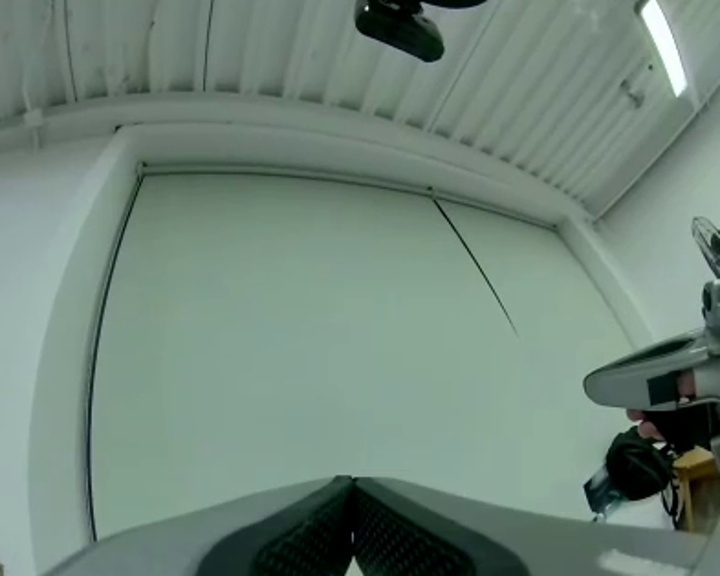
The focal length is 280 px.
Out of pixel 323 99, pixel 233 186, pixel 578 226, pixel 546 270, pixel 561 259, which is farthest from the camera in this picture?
pixel 578 226

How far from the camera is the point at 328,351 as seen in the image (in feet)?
2.89

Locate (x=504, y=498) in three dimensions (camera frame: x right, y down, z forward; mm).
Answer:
(523, 703, 724)

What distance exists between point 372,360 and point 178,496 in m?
0.71

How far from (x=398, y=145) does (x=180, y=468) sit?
1.94 m

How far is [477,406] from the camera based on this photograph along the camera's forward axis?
36.74 inches

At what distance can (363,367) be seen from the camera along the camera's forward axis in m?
0.88

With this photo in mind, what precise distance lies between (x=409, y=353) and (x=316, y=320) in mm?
362

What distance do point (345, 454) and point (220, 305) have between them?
0.62 meters

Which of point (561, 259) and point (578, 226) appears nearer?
point (561, 259)

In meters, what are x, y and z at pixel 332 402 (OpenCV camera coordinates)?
(-0.082, 0.340, 0.770)

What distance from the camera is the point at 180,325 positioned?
0.77 m

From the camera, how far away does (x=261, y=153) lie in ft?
4.72

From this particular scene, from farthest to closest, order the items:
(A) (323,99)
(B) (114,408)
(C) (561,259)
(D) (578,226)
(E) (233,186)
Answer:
1. (D) (578,226)
2. (C) (561,259)
3. (A) (323,99)
4. (E) (233,186)
5. (B) (114,408)

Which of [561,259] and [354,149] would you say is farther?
[561,259]

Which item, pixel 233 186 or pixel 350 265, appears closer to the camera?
pixel 350 265

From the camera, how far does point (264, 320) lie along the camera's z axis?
87.9 centimetres

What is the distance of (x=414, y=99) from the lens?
1762 millimetres

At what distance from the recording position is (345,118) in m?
1.59

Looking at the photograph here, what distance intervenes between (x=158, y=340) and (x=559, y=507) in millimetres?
1610

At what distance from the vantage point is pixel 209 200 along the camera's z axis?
3.869ft

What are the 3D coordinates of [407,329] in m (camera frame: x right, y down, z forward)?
(0.186, 0.157, 1.058)

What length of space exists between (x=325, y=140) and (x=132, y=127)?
1.01 metres
